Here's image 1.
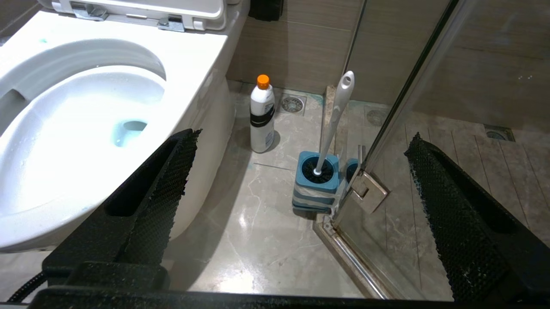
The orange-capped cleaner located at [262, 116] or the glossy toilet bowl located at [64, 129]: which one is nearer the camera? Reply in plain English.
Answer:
It's the glossy toilet bowl.
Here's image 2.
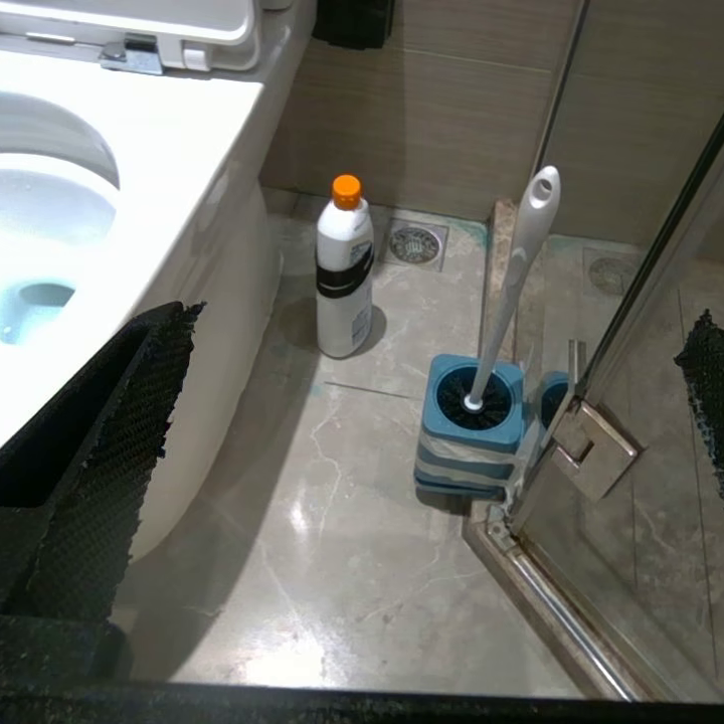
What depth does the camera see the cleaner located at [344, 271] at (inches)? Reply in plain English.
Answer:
Approximately 30 inches.
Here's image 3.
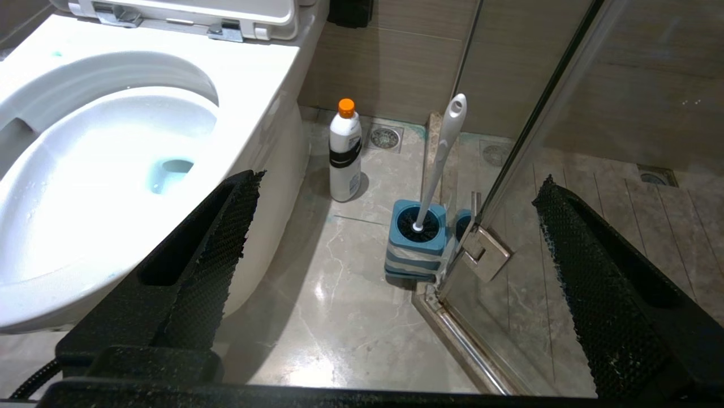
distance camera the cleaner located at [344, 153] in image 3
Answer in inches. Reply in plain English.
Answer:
It's 30 inches away.
